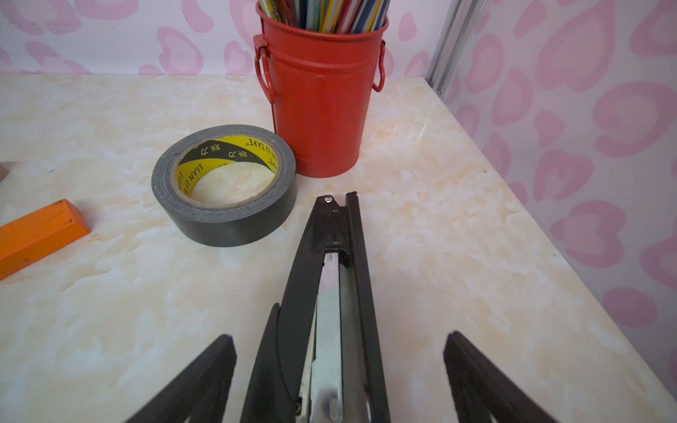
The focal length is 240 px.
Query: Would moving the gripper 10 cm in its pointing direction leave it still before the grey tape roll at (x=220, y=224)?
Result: no
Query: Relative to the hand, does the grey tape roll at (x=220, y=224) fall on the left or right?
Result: Left, no doubt.
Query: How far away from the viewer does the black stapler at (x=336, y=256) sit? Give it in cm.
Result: Close to 16.2 cm.
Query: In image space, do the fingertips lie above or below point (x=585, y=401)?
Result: In the picture, the fingertips are above point (x=585, y=401).
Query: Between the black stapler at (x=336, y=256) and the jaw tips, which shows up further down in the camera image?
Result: In the camera image, the jaw tips appear further down.
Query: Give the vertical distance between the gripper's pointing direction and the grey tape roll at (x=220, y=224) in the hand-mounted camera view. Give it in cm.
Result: Shift 0.8 cm up to line up.
